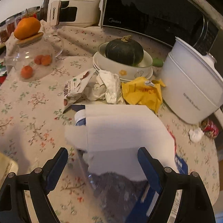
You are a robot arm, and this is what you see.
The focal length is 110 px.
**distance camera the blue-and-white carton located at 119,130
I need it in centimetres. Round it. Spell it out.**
fourteen centimetres

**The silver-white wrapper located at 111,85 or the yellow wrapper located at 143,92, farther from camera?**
the yellow wrapper

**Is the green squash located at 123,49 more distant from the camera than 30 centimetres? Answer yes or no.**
no

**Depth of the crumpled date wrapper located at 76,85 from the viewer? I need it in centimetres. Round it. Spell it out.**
nineteen centimetres

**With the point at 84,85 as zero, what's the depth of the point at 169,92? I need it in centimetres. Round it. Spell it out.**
six centimetres

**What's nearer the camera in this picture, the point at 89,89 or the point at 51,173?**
the point at 51,173

